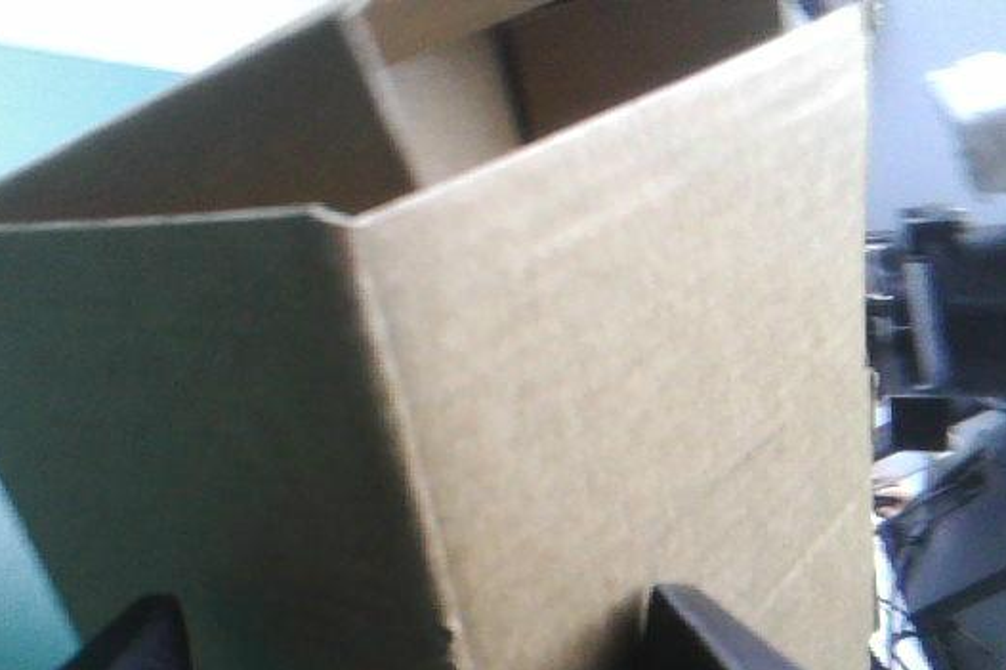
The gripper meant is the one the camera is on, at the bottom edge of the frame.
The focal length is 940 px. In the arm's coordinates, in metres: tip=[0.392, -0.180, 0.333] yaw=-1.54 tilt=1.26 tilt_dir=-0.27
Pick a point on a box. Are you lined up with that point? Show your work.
Box: pixel (606, 342)
Where the gripper would land, going straight down: (421, 658)
Error right in the picture ≈ -0.008 m (measured in the arm's xy plane; from this camera angle, the point appears right of the landing spot)
Error up in the picture ≈ 0.018 m
Picture right, in the arm's axes = (cos(yaw), sin(yaw)) = (cos(-1.54), sin(-1.54)) = (0.031, -1.000)
Picture up, in the arm's axes = (-sin(yaw), cos(yaw)) = (1.000, 0.031)
Move = error right * picture right + error up * picture up = -0.008 * (0.031, -1.000) + 0.018 * (1.000, 0.031) = (0.018, 0.009) m
Target = tip + move = (0.392, -0.180) + (0.018, 0.009) = (0.410, -0.171) m
Length of the move = sqrt(0.018^2 + 0.009^2) = 0.02012 m
Lined up (within 0.02 m)? 0.02012 >= 0.02, so no
